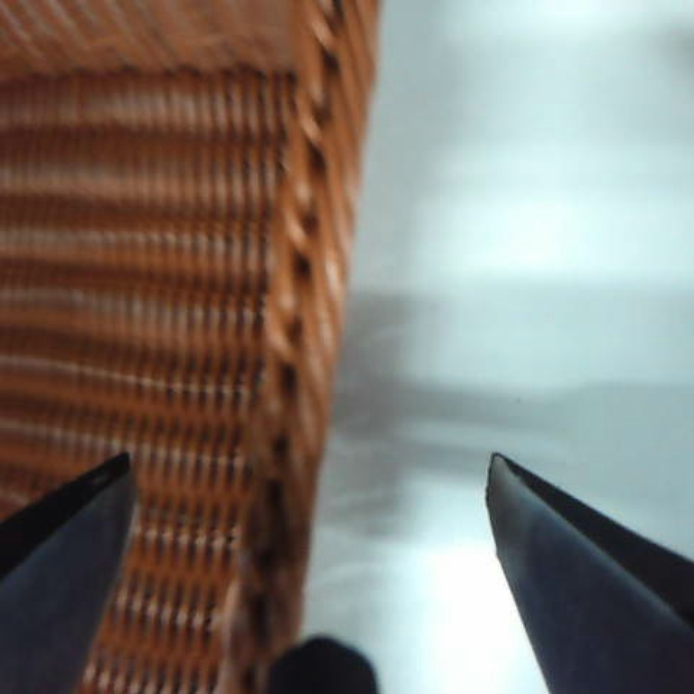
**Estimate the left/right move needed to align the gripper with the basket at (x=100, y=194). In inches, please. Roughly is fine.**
Left by 3 in

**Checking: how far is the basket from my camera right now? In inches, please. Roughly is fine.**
Approx. 8 in

